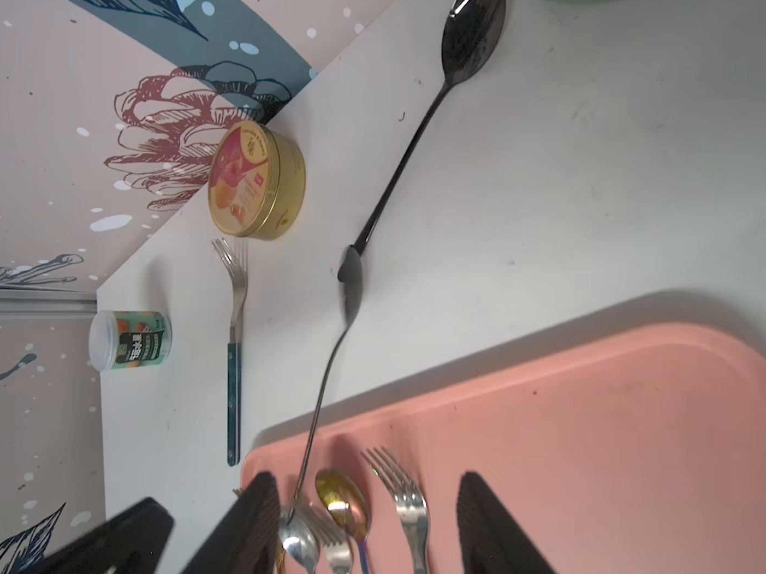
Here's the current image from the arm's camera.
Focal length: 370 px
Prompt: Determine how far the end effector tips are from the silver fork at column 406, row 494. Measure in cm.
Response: 18.0 centimeters

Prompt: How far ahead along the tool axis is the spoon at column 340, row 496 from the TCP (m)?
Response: 0.107 meters

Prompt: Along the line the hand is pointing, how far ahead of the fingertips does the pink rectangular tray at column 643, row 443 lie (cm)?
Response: 6.5 centimeters

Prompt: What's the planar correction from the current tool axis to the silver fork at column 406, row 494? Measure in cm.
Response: 2.7 centimeters to the right and 14.5 centimeters down

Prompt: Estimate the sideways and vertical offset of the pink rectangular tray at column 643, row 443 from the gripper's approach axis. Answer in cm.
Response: 13.3 centimeters to the right and 5.6 centimeters down

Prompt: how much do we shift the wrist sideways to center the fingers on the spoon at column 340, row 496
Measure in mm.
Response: 19 millimeters to the left

